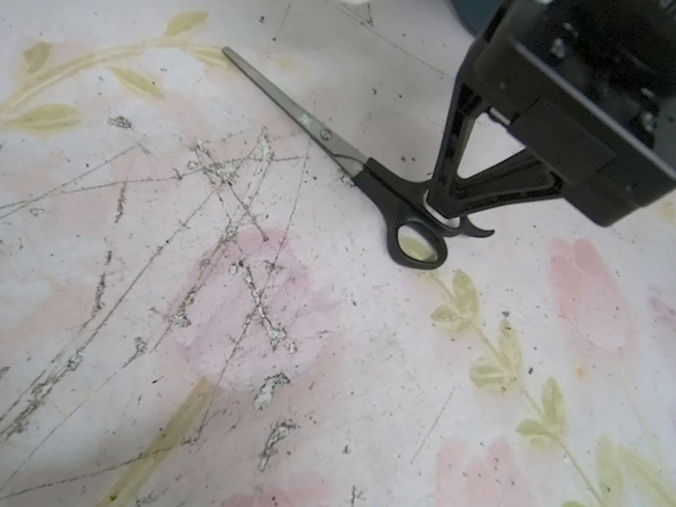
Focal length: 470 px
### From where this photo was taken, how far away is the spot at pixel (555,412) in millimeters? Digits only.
235

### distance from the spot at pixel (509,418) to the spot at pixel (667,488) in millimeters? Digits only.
96

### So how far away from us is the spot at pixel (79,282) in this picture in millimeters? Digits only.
174

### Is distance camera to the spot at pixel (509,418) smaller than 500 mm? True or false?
True.

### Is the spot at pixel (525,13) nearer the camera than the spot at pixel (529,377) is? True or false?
True.

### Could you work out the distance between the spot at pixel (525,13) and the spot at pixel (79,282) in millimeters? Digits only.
171

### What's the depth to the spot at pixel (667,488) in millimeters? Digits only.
242

